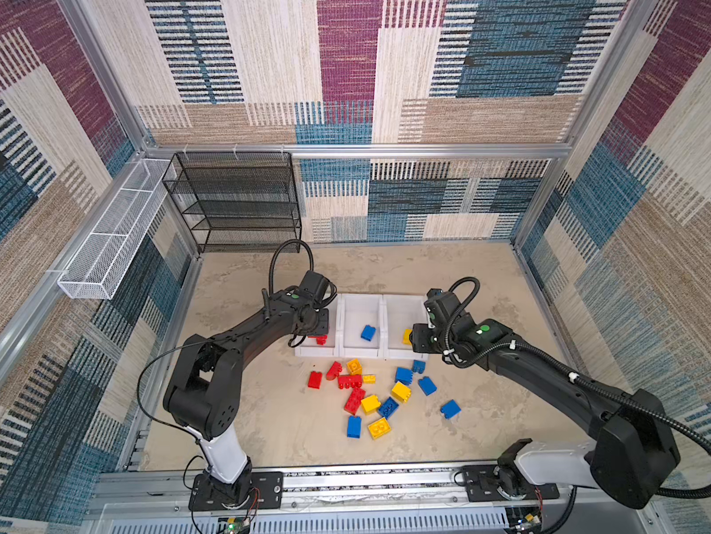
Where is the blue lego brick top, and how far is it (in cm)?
(418, 366), 90.7 cm
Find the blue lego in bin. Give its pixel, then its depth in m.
(368, 332), 0.997 m
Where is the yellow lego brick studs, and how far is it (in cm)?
(355, 368), 89.4 cm
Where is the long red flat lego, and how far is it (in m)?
(356, 380), 0.880 m
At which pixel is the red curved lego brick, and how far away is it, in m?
(334, 371), 0.902 m
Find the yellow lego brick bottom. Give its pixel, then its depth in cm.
(369, 404), 84.7 cm
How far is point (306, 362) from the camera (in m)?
0.946
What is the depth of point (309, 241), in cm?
125.0
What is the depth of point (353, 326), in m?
1.008
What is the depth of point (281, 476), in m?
0.765
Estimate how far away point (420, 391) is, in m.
0.891
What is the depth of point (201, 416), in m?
0.466
